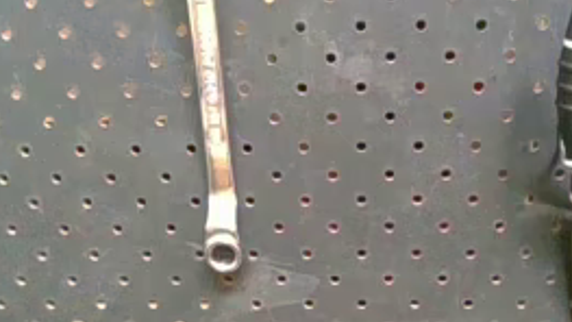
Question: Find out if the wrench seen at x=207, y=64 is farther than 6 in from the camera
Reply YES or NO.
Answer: YES.

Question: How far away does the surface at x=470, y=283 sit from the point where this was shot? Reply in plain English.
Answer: The distance from the camera to the surface at x=470, y=283 comes out to 13.3 in.

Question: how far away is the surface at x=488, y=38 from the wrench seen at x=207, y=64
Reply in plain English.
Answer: Measured point to point, the wrench seen at x=207, y=64 and the surface at x=488, y=38 are 4.8 in apart.

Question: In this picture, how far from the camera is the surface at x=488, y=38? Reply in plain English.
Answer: From the viewpoint of this photo, the surface at x=488, y=38 is 12.2 in away.

